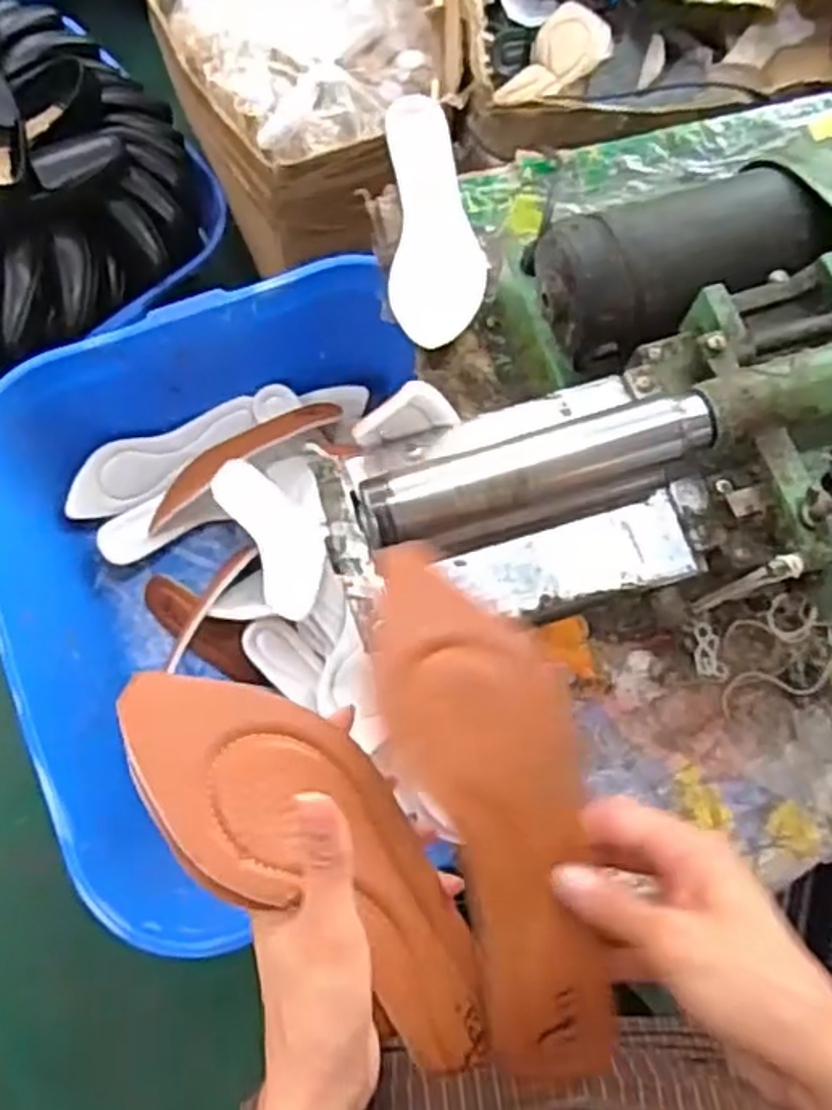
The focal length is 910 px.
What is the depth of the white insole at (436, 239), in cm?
77.7
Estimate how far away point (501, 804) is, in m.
0.38
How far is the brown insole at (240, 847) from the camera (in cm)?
37.4
